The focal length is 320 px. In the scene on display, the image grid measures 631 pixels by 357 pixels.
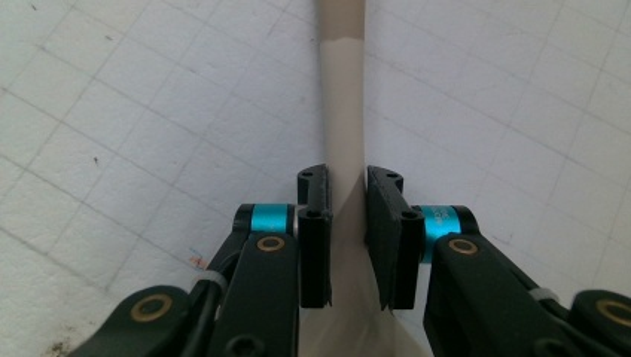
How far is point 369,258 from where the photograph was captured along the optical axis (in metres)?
0.093

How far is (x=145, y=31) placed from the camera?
12.3cm

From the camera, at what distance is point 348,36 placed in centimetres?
10.4

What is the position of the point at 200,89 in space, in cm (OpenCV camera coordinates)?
(-4.3, -3.3, 12.0)

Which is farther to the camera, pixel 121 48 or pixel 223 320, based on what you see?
pixel 121 48

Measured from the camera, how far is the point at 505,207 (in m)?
0.115

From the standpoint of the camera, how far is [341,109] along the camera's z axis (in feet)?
0.341

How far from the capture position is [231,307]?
0.167ft

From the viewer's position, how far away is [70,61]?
12.0 centimetres

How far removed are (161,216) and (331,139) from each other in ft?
0.210

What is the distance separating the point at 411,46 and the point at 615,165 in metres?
0.088

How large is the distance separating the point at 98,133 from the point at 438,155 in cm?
12.3

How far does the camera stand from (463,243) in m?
0.068

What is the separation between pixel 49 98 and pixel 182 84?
1.90 inches

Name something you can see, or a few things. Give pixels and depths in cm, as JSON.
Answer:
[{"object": "spatula", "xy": [343, 112], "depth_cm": 10.4}]

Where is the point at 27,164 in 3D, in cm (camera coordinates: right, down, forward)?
(-10.2, -0.5, 11.3)
